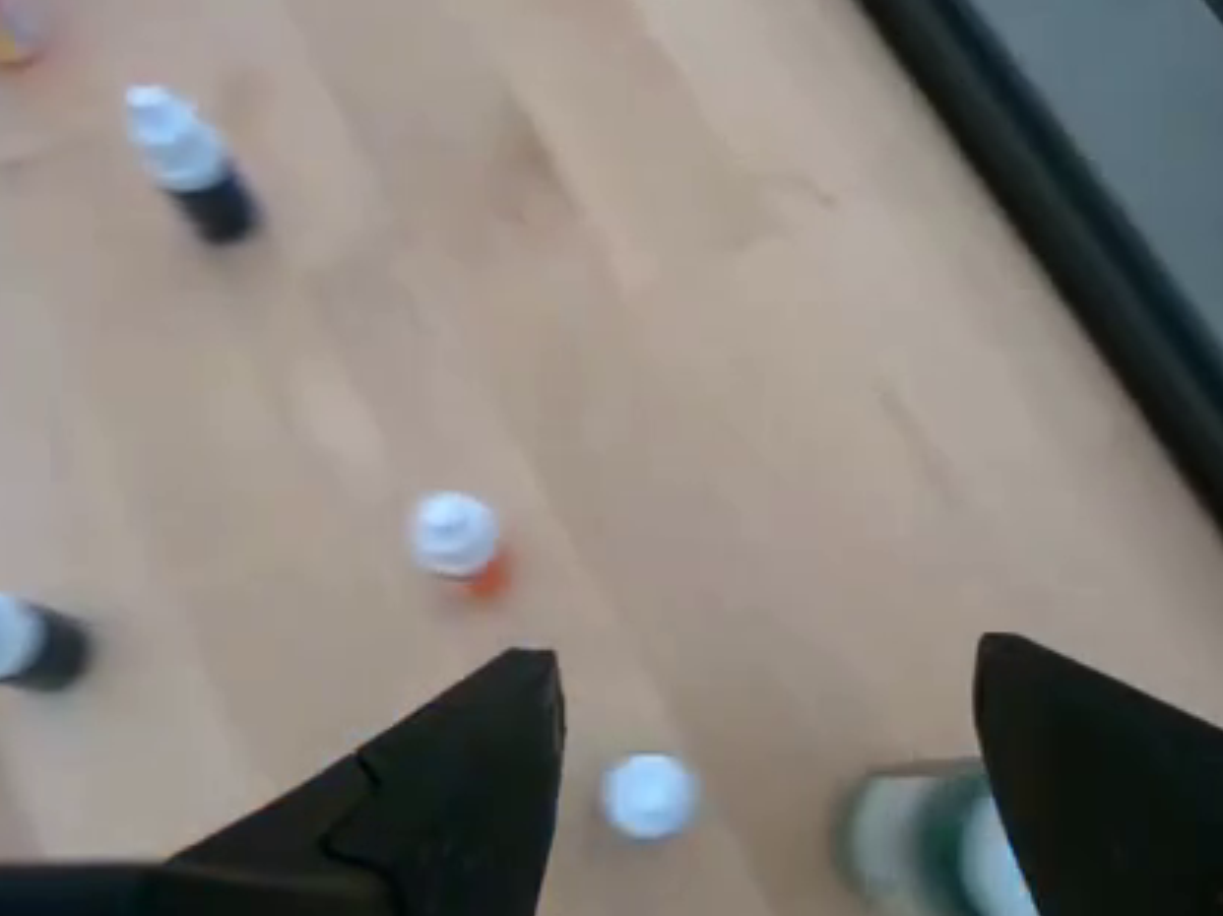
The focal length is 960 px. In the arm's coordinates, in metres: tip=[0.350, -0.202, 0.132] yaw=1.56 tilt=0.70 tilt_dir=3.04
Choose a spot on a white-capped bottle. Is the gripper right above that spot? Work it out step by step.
White-capped bottle: pixel (648, 799)
Where the gripper would land: (686, 764)
Error right in the picture ≈ -0.011 m
Error up in the picture ≈ -0.010 m
Picture right, in the arm's axes = (cos(yaw), sin(yaw)) = (cos(1.56), sin(1.56)) = (0.011, 1.000)
Picture up, in the arm's axes = (-sin(yaw), cos(yaw)) = (-1.000, 0.011)
Move = error right * picture right + error up * picture up = -0.011 * (0.011, 1.000) + (-0.010) * (-1.000, 0.011) = (0.010, -0.011) m
Goal = tip + move = (0.350, -0.202) + (0.010, -0.011) = (0.360, -0.213) m
Length of the move = sqrt(0.010^2 + (-0.011)^2) = 0.015 m
Lined up (within 0.02 m)? 0.015 < 0.02, so yes
